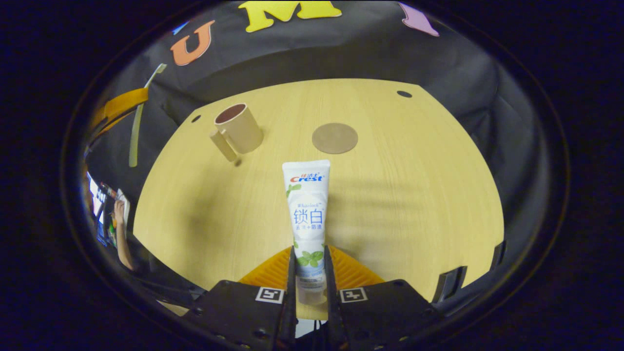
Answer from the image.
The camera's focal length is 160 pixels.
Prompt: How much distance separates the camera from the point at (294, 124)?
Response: 32.8 cm

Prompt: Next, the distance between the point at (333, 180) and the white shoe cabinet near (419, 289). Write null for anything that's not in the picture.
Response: null

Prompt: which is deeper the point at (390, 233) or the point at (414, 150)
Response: the point at (414, 150)

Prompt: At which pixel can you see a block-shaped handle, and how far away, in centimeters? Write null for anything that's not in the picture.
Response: (224, 146), 23.5 cm

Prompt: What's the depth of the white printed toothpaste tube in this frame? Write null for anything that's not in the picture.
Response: 12.2 cm

